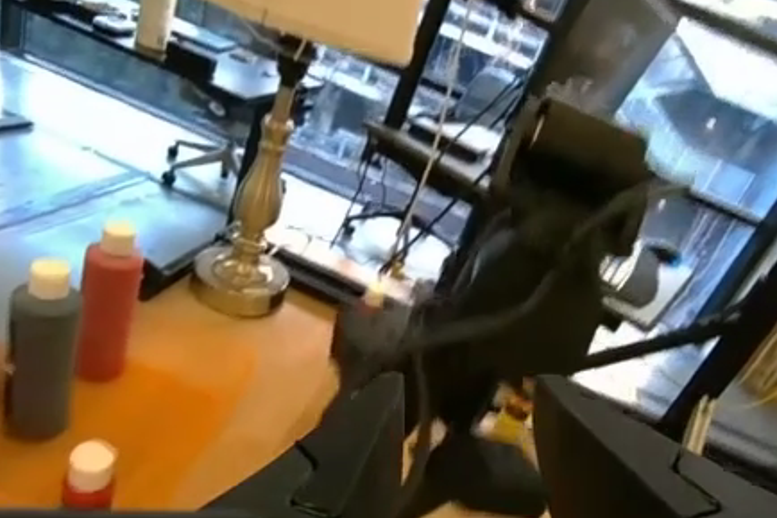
Prompt: To push the grey bottle seen at column 43, row 300 off the farther of the photo's left and right edges, which side of it do I poke, right or left?
a. left
b. right
Response: a

Prompt: Which image half, right or left, should the arm drop a lid in so it is on the other side from the grey bottle seen at column 43, row 300?
a. right
b. left
Response: a

